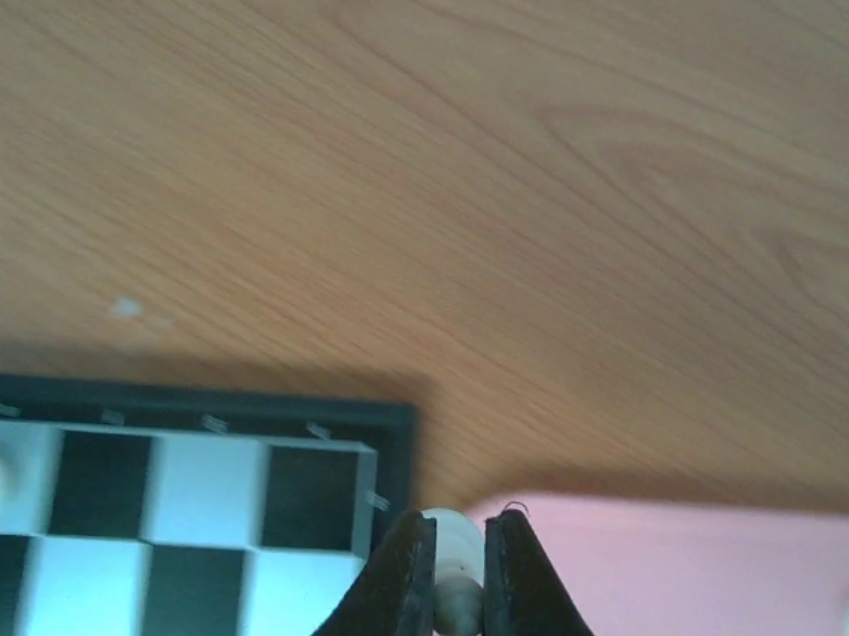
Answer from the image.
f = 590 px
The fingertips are 10.2 centimetres off the table.
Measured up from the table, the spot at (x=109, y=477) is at 1.7 centimetres.
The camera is 20.1 centimetres above the table.
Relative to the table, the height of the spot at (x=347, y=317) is 0.0 centimetres.
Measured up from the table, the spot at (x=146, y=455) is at 1.7 centimetres.
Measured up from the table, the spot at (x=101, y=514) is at 1.7 centimetres.
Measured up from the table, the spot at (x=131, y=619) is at 1.7 centimetres.
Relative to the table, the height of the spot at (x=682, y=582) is 0.0 centimetres.
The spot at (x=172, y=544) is 1.7 centimetres above the table.
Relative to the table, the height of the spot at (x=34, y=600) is 1.7 centimetres.
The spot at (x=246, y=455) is 1.7 centimetres above the table.
